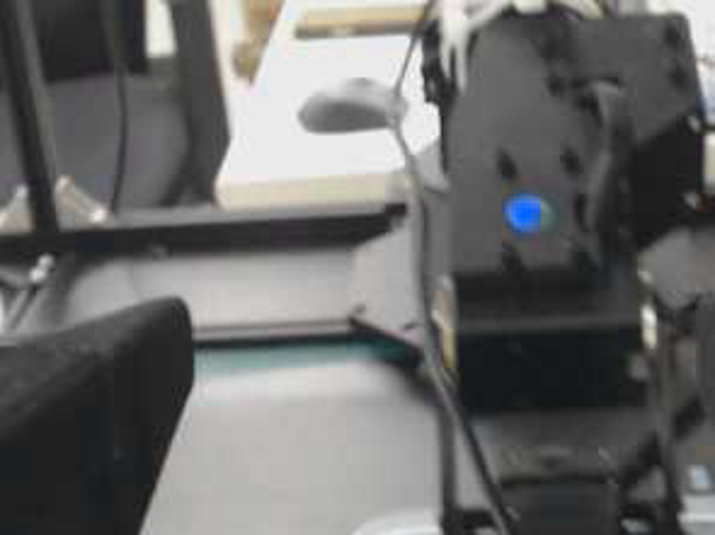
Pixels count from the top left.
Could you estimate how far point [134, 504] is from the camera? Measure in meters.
0.142 meters.
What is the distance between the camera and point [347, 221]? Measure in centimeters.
91.3 centimeters.
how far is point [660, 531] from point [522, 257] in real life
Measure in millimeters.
86 millimeters.
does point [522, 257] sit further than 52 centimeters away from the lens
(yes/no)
No.
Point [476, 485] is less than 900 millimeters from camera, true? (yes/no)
Yes.
